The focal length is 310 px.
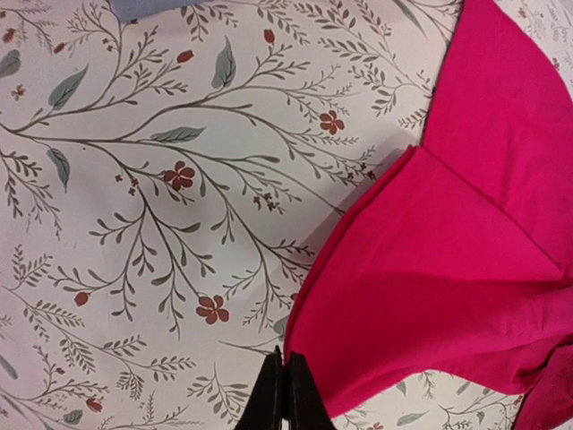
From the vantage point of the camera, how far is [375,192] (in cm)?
17.6

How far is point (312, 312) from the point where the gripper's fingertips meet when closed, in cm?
8.3

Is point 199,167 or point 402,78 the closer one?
point 199,167

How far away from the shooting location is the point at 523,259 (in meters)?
0.203

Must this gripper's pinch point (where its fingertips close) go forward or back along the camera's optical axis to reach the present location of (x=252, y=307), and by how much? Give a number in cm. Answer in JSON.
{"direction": "forward", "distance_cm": 7.4}

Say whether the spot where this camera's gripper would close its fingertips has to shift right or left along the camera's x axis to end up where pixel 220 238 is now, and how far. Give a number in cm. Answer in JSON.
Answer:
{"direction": "left", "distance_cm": 3.4}

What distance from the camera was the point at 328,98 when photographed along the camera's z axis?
0.169 metres

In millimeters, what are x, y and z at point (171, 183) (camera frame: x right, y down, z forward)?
(-60, -15, 155)

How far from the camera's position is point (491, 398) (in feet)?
0.724

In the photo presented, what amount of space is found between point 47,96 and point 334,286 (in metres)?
0.209

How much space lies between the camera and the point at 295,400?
0.065 metres

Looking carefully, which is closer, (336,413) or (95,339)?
(95,339)

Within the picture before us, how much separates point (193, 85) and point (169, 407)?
0.198 metres

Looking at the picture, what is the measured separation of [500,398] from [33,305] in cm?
42.1

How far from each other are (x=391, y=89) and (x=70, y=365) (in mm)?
275

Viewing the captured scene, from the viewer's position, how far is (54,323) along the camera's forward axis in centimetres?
14.4

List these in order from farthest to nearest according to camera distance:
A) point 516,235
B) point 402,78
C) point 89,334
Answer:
point 516,235 → point 402,78 → point 89,334

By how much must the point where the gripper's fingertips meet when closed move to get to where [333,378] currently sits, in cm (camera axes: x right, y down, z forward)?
(3.2, 5.7, 8.3)

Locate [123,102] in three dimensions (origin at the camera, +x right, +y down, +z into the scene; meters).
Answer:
(-0.090, -0.060, 0.147)

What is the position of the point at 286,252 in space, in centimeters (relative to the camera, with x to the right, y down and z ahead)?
(0.1, 2.3, 17.0)

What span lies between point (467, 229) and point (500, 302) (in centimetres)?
7.7

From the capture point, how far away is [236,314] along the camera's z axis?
166 millimetres

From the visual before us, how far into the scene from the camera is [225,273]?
164 mm

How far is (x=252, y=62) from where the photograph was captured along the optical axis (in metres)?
0.160

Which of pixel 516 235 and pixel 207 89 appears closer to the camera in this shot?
pixel 207 89

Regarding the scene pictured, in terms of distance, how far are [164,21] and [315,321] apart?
0.663 feet

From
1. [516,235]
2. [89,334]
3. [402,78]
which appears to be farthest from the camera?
[516,235]
